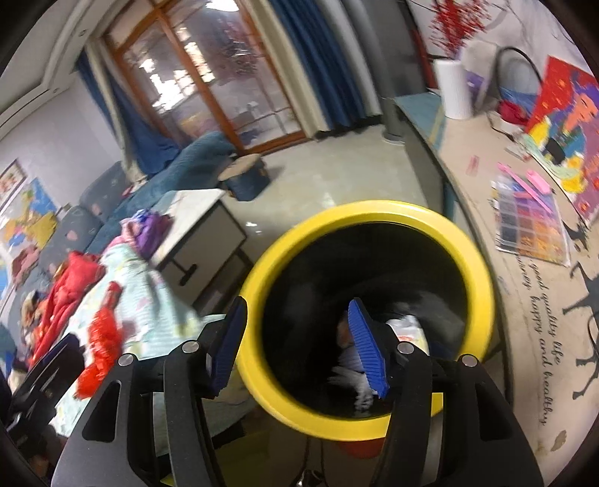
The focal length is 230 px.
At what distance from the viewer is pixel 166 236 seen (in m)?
0.772

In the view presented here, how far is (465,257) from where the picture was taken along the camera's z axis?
184 mm

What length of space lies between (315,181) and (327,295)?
119.3cm

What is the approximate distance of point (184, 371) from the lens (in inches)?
2.38

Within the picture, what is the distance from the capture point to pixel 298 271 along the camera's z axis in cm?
31.6

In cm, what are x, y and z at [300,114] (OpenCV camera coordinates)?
(2.3, -108.1, 167.6)

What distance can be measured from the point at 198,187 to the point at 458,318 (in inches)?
74.32

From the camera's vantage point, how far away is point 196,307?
87.1cm

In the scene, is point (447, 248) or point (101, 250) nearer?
point (447, 248)

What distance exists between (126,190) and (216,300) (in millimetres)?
2385

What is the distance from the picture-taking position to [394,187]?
110.1 centimetres

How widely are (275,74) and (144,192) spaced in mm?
1563

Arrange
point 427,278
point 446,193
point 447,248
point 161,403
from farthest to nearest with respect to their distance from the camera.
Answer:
point 446,193 > point 427,278 > point 447,248 > point 161,403

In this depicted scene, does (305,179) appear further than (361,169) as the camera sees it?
Yes

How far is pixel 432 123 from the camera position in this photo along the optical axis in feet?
1.782

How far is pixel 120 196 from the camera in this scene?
2227 millimetres

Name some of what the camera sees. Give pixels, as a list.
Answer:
- bead box (532, 225)

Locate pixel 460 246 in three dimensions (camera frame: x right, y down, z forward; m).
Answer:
(0.166, 0.000, 0.193)
